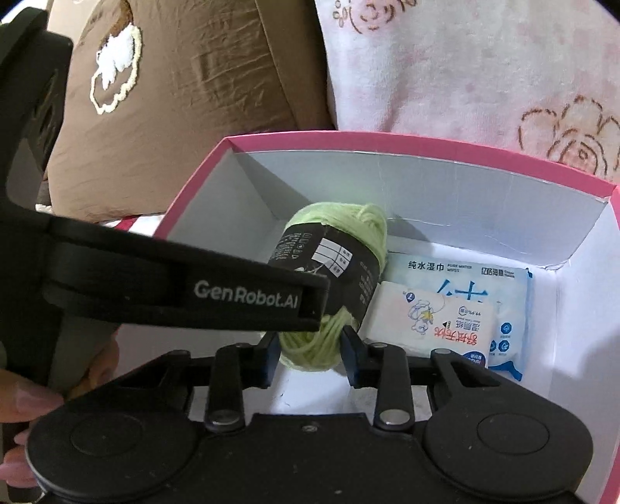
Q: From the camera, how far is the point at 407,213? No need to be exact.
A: 20 cm
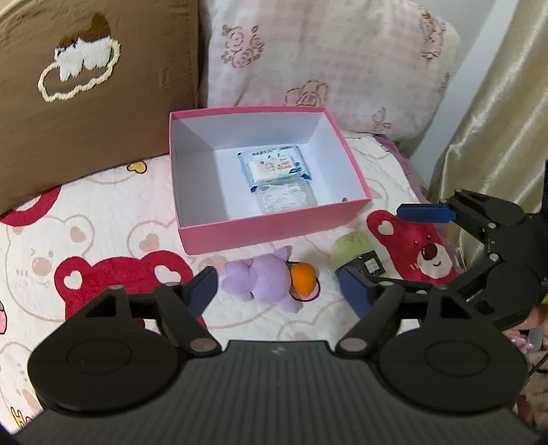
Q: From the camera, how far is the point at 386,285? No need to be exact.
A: 10 cm
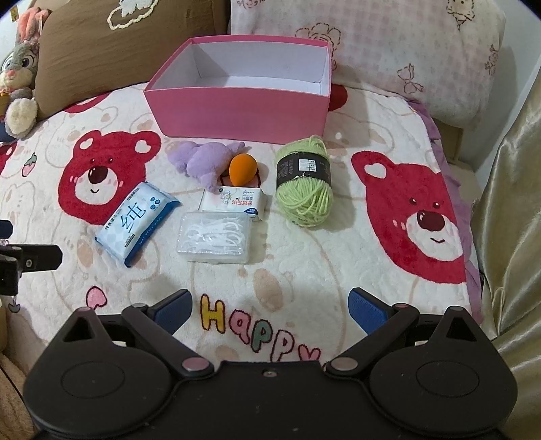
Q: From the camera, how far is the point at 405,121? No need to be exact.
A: 41 cm
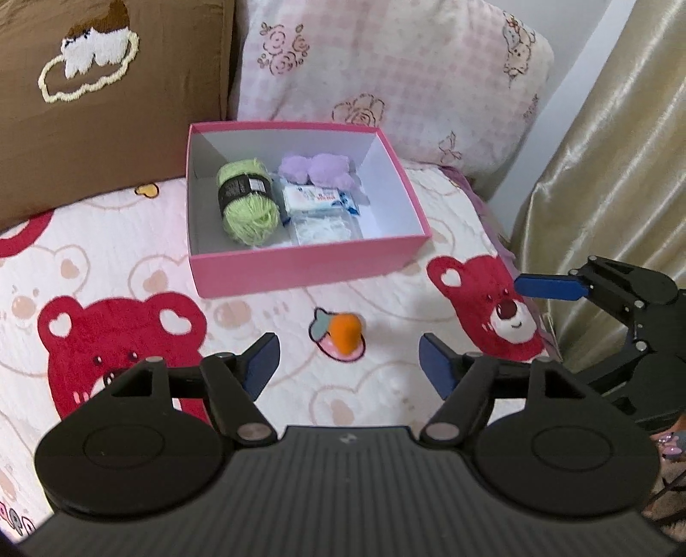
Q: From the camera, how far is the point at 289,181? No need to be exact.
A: 45 cm
